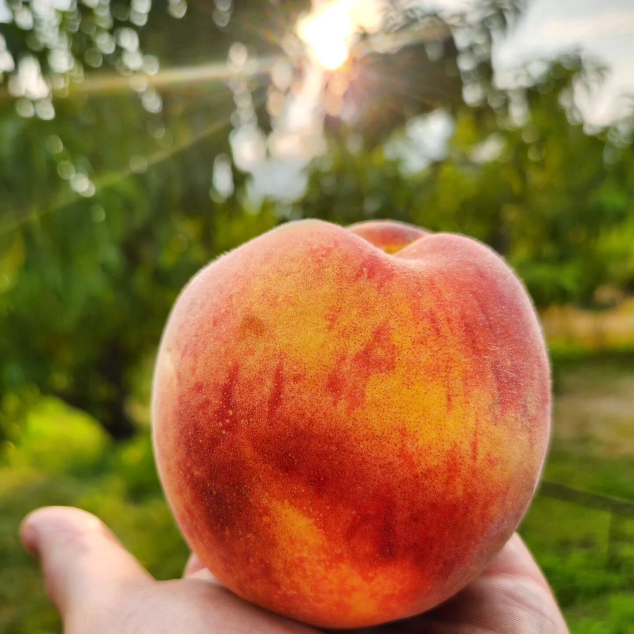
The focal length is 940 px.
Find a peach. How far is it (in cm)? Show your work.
Position in the image: (352, 417)
Edges: (245, 598), (460, 236)
Size in the image = √((460 - 245)² + (598 - 236)²) = 421 px
Actual size ≈ 8.6 cm
Distance from the camera = focal length × actual size / size in the image = 940 × 8.6 / 421 = 19.2 cm
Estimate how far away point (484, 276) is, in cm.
20.0
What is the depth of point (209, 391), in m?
0.194
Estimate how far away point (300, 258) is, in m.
0.195
